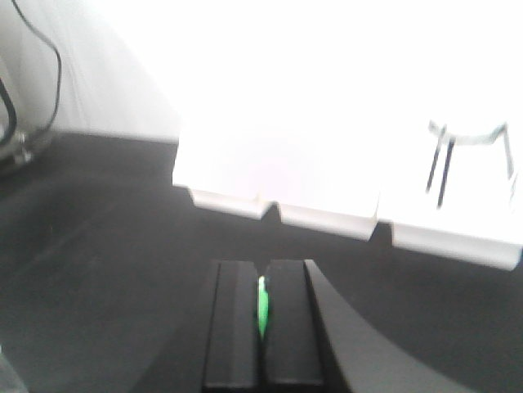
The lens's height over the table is 13 inches.
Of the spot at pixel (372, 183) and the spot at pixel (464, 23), the spot at pixel (372, 183) is lower.
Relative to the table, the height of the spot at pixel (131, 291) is 0 inches.
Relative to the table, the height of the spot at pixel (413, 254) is 0 inches.
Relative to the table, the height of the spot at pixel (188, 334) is 11 inches.
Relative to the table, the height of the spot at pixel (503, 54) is 7 inches.
